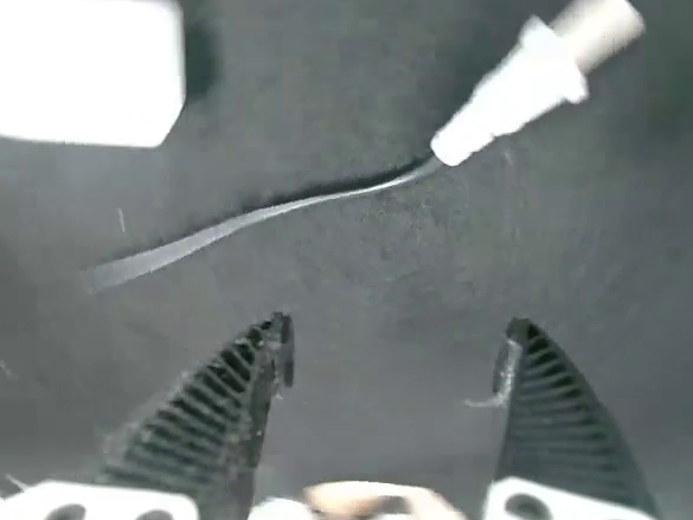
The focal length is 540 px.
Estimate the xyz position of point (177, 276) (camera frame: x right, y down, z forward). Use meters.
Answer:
(-0.059, 0.006, 0.185)

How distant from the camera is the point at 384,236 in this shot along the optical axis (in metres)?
0.173

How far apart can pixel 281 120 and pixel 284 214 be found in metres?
0.031

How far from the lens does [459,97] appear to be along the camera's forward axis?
0.146m

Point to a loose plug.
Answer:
[530,69]

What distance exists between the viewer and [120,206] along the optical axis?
16.8 cm

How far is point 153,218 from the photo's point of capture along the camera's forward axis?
17.1cm

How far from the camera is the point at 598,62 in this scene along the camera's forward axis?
139mm

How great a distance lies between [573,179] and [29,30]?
0.146 metres

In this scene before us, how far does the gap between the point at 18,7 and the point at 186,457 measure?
0.339ft

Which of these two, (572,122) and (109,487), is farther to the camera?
(572,122)

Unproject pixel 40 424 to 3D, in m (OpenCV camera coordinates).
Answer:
(-0.137, 0.074, 0.239)

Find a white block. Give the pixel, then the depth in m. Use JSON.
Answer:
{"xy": [75, 76], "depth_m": 0.125}

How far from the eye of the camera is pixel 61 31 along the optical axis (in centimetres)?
11.9

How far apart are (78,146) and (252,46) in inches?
2.39

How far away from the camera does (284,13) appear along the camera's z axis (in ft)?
0.437

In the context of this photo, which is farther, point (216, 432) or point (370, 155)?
point (370, 155)

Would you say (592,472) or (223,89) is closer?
(592,472)

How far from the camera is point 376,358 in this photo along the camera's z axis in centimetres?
20.8
